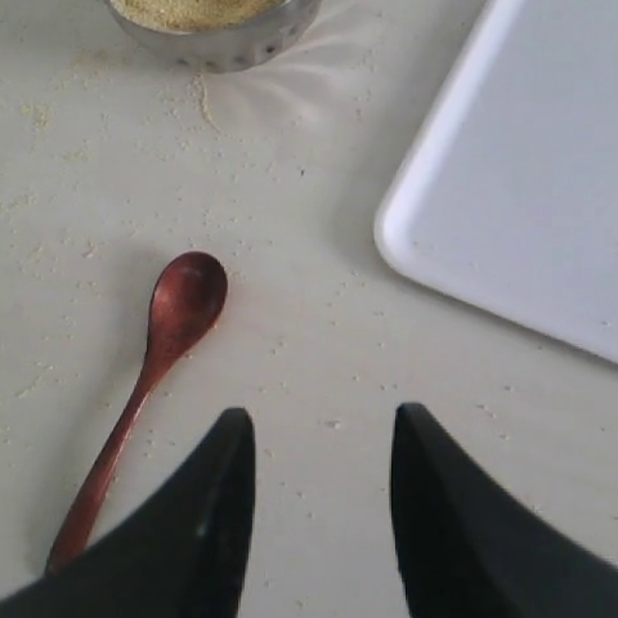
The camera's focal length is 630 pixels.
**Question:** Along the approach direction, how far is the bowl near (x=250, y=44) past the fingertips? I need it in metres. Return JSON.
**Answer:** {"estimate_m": 0.275}

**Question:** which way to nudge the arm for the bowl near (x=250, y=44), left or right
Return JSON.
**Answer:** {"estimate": "left"}

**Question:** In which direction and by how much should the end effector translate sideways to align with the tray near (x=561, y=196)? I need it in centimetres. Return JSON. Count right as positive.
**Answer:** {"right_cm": 13.3}

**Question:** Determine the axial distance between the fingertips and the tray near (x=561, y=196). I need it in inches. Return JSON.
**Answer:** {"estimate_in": 9.4}

